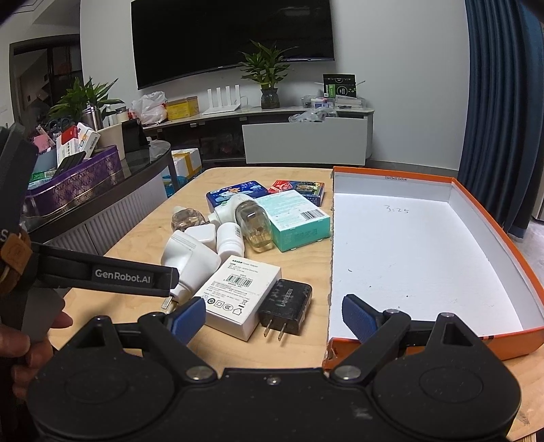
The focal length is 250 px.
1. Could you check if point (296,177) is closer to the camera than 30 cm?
No
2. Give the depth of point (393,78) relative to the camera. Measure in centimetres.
Roughly 122.4 cm
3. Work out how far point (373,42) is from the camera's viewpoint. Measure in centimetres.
Roughly 111.2 cm
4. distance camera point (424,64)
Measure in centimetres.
Roughly 109.0 cm
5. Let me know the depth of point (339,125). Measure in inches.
Roughly 42.3 in
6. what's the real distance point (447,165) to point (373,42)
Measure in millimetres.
Roughly 990 mm
